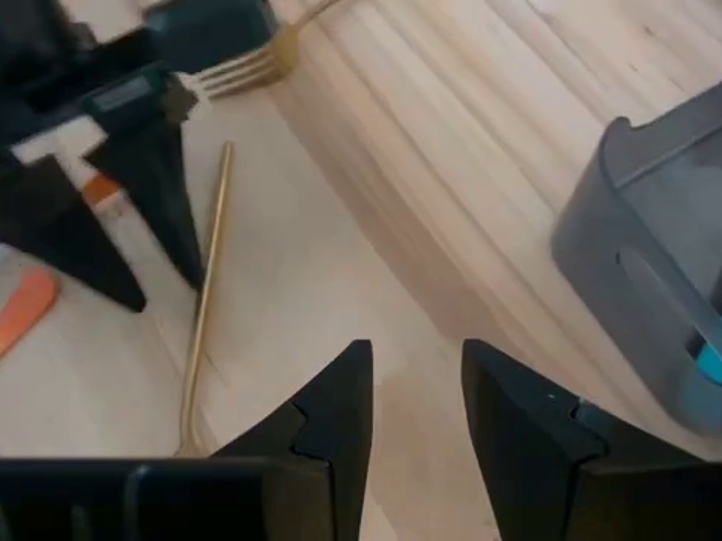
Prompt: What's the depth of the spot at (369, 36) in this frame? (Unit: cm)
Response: 29.0 cm, roughly.

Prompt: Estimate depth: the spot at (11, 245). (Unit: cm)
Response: It's 18.6 cm away.

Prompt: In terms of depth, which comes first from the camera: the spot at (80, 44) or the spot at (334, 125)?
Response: Going with the spot at (80, 44).

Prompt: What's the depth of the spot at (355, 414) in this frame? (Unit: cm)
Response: I'd estimate 7.3 cm.

